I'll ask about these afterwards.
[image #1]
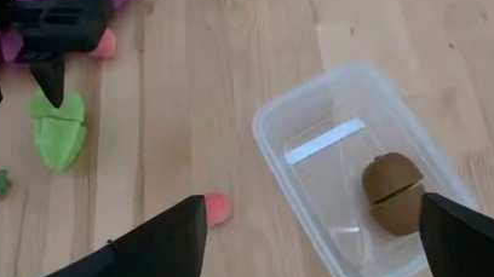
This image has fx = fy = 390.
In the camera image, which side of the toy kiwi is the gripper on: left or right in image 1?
left

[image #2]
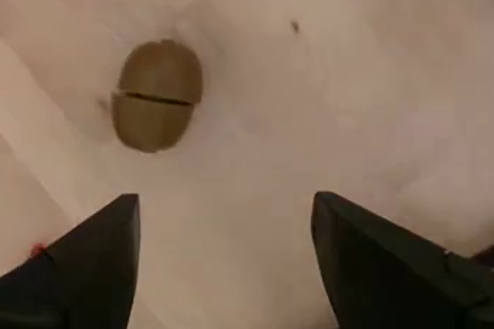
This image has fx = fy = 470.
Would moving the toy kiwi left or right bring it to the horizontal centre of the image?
right

